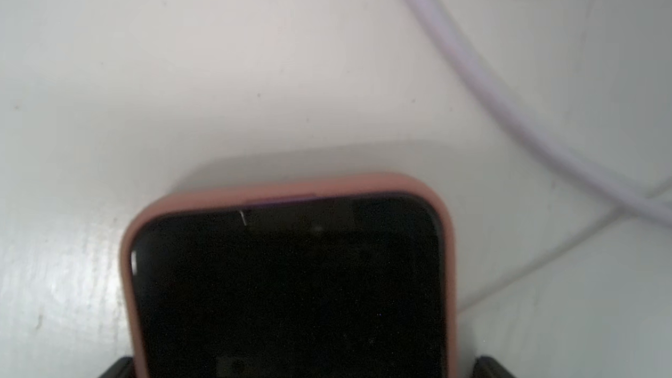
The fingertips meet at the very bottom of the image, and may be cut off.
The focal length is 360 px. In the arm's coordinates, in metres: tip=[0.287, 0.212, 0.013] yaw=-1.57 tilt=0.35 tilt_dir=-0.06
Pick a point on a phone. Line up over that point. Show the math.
Phone: pixel (289, 287)
Spot straight below the gripper: (306, 375)
Offset right in the image ≈ -0.005 m
Offset up in the image ≈ 0.026 m
Image right, in the arm's axes = (cos(yaw), sin(yaw)) = (cos(-1.57), sin(-1.57)) = (0.001, -1.000)
Image up, in the arm's axes = (-sin(yaw), cos(yaw)) = (1.000, 0.001)
Move = offset right · image right + offset up · image up = -0.005 · (0.001, -1.000) + 0.026 · (1.000, 0.001) = (0.026, 0.005) m
Target = tip + move = (0.287, 0.212) + (0.026, 0.005) = (0.313, 0.217) m
Length of the move = √(0.026² + 0.005²) = 0.026 m
Lined up already (within 0.02 m)? 0.026 ≥ 0.02, so no
